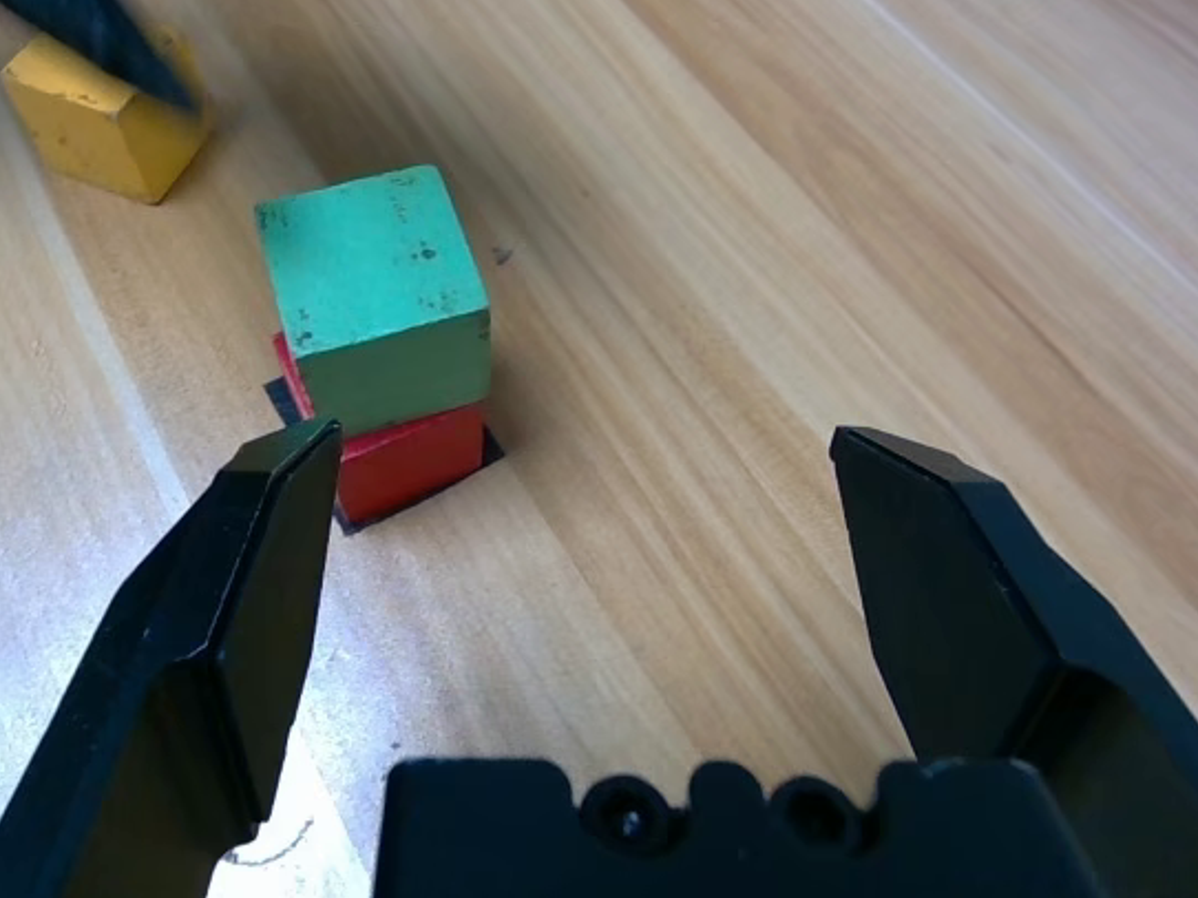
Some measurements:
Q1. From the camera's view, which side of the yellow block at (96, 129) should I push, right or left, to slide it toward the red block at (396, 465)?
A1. left

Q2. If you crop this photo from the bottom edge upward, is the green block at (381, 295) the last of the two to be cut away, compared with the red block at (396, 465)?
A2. yes

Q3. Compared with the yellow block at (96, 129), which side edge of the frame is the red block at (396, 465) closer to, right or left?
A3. right

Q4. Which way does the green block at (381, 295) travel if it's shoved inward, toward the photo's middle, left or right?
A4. right

